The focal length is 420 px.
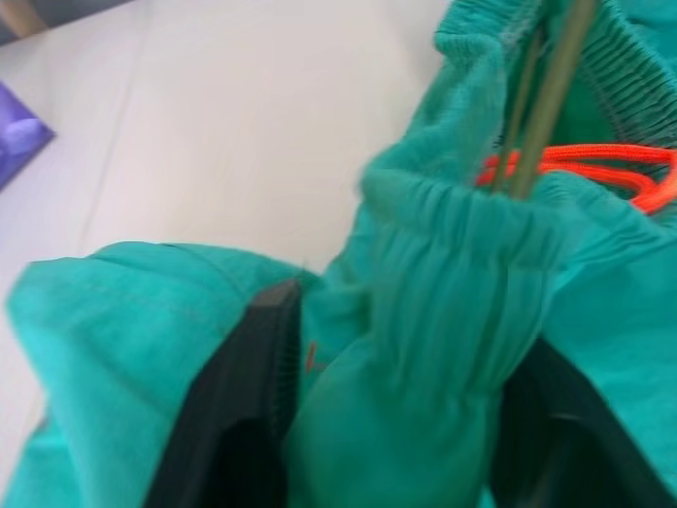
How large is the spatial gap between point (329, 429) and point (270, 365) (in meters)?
0.01

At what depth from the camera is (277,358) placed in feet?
0.21

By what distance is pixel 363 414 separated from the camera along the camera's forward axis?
2.53 inches

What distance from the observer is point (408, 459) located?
6.1 cm

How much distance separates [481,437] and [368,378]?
19mm

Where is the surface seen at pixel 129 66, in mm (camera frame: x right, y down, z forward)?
(-203, -185, 399)

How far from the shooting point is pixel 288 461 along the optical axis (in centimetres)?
6.4

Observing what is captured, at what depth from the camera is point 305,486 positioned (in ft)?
0.21

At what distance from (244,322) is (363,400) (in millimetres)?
26

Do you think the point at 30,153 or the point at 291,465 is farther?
the point at 30,153

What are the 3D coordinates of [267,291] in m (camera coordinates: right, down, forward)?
(-0.015, 0.007, 0.087)

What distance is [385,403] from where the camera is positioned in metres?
0.06

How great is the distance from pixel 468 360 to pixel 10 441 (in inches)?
8.19

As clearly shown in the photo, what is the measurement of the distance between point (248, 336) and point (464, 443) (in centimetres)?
3.8

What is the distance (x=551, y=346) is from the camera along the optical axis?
0.207 feet

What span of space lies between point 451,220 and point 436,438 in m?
0.03

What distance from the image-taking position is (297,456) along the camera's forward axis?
64 millimetres

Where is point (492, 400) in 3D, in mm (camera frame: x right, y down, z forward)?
(23, 21, 62)

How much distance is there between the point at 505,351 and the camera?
60mm

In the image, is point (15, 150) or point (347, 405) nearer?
point (347, 405)

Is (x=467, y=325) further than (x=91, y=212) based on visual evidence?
No
